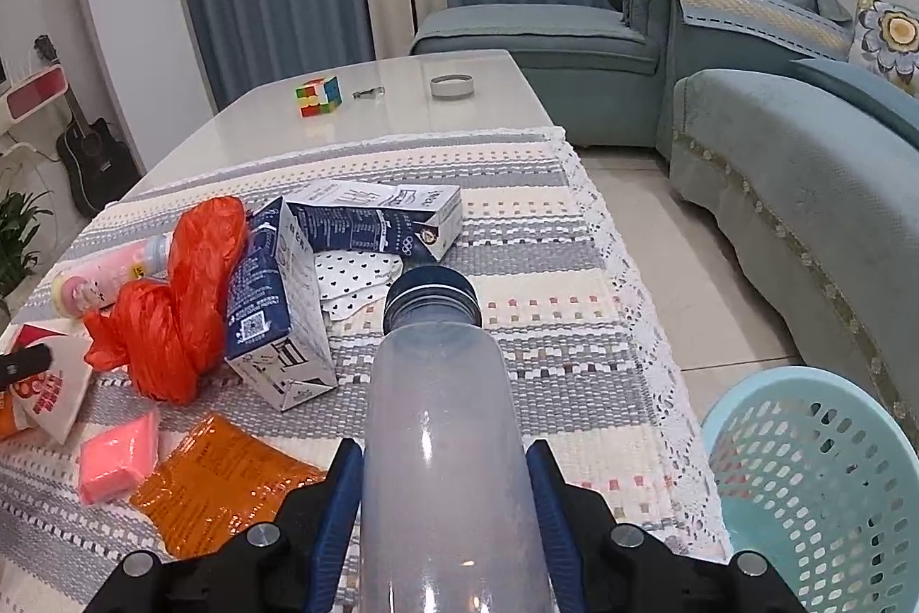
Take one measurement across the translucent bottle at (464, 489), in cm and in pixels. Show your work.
Actual size ≈ 4.2 cm
Edges: (363, 499), (529, 483)
Size in pixels = √((529 - 363)² + (499 - 483)²) = 167 px
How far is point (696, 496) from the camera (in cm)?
16.9
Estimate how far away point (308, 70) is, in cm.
185.0
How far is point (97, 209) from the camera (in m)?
1.48
